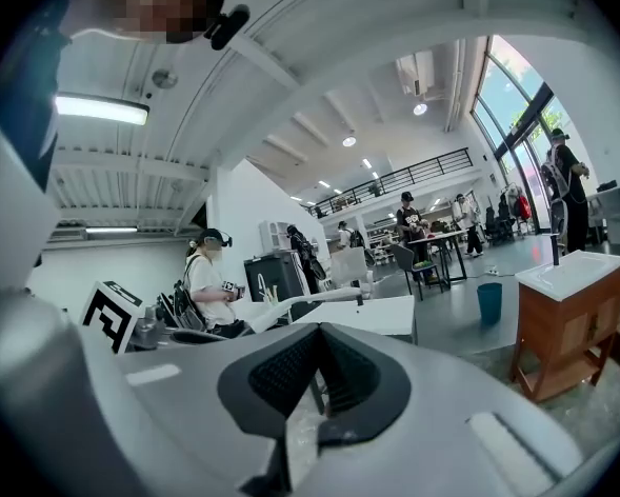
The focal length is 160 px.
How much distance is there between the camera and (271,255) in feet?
6.205

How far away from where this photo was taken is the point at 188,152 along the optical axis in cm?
169.3

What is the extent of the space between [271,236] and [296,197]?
5.291 m

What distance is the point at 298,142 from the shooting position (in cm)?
629.2

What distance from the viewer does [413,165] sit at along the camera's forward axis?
16.308 ft

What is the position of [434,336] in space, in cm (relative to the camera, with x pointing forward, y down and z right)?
(96.9, 71.3, 98.0)

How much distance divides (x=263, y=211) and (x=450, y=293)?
12.688ft

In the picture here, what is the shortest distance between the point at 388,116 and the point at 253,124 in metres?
6.212

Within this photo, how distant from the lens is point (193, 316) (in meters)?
0.964

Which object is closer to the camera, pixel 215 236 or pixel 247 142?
pixel 215 236

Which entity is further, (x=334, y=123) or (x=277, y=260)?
(x=334, y=123)

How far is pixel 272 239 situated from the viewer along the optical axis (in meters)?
3.384

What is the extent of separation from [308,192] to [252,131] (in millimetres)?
6430

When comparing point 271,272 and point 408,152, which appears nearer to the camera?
point 271,272

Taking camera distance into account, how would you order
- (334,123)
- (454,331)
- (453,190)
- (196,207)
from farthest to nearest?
(334,123)
(453,190)
(196,207)
(454,331)

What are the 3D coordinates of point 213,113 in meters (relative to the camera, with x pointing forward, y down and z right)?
(1.263, -1.437, -1.064)

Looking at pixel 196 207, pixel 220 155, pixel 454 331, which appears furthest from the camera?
pixel 196 207

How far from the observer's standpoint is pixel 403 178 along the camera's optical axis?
5.306 metres

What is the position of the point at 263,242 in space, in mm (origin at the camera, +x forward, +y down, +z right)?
(3412, -124, -1007)

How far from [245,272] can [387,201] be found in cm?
591.1

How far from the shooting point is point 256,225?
3384 mm

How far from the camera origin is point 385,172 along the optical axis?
5.859 m

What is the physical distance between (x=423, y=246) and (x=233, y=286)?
100.92 inches
